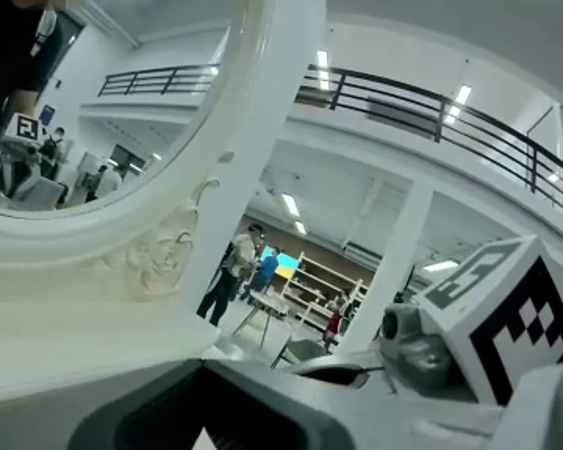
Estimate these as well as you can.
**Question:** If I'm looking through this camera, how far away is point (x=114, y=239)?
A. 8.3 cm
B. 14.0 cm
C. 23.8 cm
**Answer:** C. 23.8 cm

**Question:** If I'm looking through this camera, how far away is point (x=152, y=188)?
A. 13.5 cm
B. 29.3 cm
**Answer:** B. 29.3 cm

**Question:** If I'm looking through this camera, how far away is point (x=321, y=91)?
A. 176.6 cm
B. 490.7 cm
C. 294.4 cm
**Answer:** C. 294.4 cm

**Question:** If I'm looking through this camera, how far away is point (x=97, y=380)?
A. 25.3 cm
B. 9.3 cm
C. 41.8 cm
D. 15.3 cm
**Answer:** D. 15.3 cm

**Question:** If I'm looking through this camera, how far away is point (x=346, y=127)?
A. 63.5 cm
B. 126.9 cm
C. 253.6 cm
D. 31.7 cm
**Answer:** C. 253.6 cm

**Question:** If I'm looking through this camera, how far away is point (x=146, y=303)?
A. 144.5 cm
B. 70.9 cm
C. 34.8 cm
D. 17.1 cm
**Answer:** C. 34.8 cm

